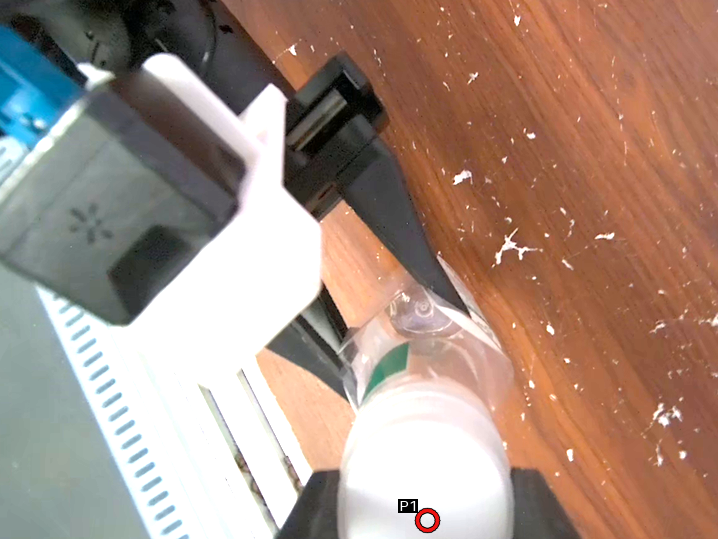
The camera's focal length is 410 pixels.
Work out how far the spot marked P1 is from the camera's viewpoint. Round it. Approximately 8 centimetres.
